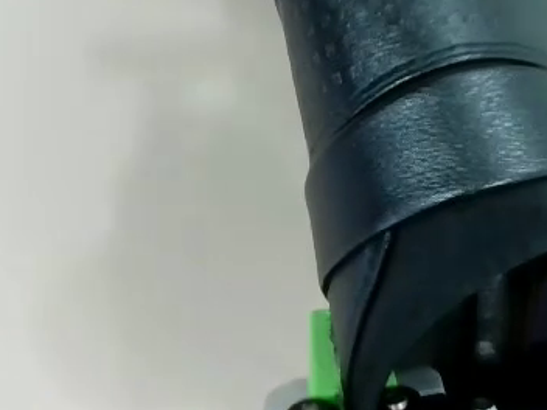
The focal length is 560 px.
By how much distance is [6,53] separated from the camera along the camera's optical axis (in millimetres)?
267

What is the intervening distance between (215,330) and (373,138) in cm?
23.7

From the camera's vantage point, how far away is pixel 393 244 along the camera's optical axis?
9.3cm

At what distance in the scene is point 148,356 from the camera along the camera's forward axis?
31.6 centimetres

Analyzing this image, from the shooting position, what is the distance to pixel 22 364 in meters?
0.313

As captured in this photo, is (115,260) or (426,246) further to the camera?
(115,260)

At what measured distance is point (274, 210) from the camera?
0.298 metres

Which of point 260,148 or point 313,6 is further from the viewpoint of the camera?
point 260,148

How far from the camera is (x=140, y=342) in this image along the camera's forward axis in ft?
1.030

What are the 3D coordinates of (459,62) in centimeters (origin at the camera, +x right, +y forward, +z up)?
(3.3, 9.5, 2.6)

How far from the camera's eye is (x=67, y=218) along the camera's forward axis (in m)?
0.292

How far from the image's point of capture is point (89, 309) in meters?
0.307

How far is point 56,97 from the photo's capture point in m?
0.275

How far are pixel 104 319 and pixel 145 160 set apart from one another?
9.6cm

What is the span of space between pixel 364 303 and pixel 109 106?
0.218 metres

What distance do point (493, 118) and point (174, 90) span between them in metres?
0.211

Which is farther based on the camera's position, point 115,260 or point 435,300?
point 115,260

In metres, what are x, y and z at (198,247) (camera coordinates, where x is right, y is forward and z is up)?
(-0.041, 0.301, -0.023)

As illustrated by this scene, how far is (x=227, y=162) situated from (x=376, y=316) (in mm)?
203

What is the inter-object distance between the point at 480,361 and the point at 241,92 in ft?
0.629

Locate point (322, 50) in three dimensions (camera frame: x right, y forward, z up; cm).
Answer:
(1.0, 11.0, 3.1)
